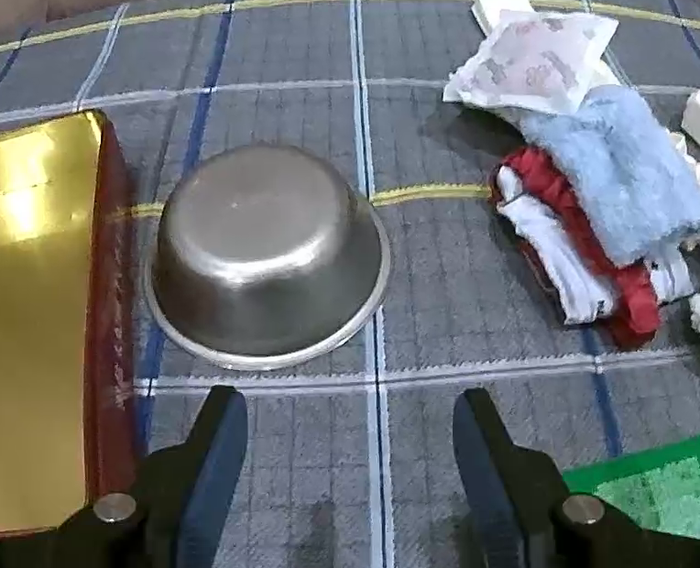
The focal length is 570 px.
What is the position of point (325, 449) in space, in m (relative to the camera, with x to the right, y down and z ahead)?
(-0.010, 0.070, 0.230)

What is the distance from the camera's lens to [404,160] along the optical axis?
0.33 m

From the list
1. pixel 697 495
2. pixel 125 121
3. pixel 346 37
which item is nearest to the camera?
pixel 697 495

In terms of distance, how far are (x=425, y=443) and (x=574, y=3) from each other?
1.329 feet

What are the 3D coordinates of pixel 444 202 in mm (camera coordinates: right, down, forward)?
(52, -44, 305)

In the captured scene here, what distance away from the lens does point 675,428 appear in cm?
22.5

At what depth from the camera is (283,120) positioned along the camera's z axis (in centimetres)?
34.8

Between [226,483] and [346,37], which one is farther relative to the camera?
[346,37]

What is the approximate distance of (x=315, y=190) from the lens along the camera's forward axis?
0.26 meters

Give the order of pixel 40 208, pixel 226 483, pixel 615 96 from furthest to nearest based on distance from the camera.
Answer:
pixel 40 208
pixel 615 96
pixel 226 483

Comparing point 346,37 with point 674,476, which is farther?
point 346,37

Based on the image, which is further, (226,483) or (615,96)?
(615,96)

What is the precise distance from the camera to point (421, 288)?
275 millimetres

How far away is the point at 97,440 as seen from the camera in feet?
0.61

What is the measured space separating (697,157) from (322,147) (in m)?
0.26

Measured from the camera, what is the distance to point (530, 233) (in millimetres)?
268

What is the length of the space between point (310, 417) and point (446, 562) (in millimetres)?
85

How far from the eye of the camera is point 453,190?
0.31 m

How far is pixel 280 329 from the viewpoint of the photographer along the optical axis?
0.818ft

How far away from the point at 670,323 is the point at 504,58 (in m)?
0.18

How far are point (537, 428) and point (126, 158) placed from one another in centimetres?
28.5

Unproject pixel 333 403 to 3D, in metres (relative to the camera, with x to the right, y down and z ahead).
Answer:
(-0.007, 0.052, 0.242)

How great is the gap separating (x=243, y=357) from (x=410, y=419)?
3.17 inches
